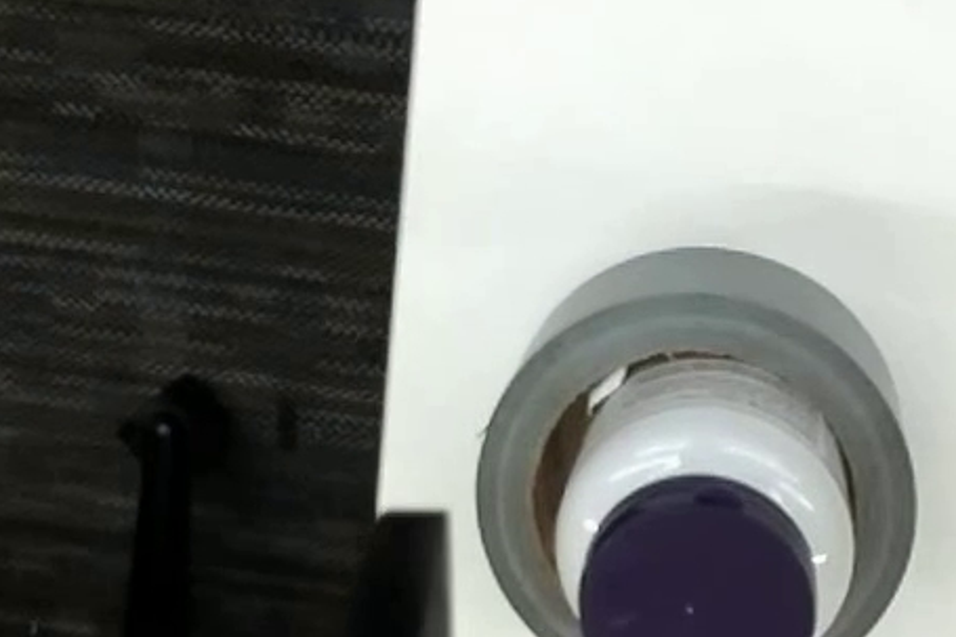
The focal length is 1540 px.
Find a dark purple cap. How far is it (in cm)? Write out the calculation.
Location: (700, 583)
Endpoints: (580, 594), (814, 594)
Apparent size = 814 - 580 = 234 px
Actual size ≈ 4.5 cm
Distance = focal length * actual size / apparent size = 1540 * 4.5 / 234 = 29.6 cm
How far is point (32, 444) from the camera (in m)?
1.272
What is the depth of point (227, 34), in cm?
114.3
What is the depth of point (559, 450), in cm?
36.1
